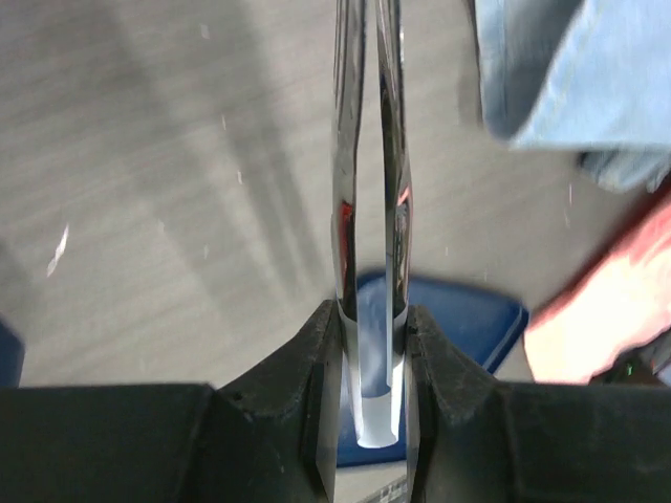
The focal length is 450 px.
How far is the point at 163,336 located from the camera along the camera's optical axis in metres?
0.25

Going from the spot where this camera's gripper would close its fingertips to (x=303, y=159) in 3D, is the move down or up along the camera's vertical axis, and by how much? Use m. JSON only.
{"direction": "up", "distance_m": 0.063}

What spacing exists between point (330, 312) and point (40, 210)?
0.14 m

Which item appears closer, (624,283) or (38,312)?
(38,312)

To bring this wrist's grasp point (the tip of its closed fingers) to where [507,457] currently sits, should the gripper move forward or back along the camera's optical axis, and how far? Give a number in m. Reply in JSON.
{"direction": "back", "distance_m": 0.109}

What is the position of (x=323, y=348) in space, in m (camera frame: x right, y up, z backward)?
(-0.003, -0.022, -0.104)

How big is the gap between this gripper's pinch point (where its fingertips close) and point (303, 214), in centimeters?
10.3

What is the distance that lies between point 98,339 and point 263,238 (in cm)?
9.6

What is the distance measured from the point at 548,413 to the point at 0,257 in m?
0.23

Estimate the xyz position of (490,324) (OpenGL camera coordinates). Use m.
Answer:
(0.127, -0.059, -0.359)

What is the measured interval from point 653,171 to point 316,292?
23.7cm

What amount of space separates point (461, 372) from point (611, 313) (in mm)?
422

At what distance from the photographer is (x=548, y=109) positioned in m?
0.20

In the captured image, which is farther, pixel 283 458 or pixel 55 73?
pixel 55 73

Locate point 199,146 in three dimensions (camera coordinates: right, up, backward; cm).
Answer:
(-5.8, 4.5, -20.2)

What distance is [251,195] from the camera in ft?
0.73

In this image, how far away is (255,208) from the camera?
0.748 feet

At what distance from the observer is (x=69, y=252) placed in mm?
207

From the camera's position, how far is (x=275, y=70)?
0.20 m

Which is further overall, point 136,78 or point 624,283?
point 624,283

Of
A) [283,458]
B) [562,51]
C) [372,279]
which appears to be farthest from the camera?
[372,279]

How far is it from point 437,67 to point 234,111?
10.1 centimetres

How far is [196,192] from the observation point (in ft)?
0.70

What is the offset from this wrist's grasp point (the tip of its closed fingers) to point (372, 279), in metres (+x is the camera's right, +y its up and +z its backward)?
(0.012, 0.001, -0.138)

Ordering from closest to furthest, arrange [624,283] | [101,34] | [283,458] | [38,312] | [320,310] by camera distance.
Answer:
1. [283,458]
2. [320,310]
3. [101,34]
4. [38,312]
5. [624,283]

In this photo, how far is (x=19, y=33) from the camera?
16.0 cm

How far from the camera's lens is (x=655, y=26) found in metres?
0.19
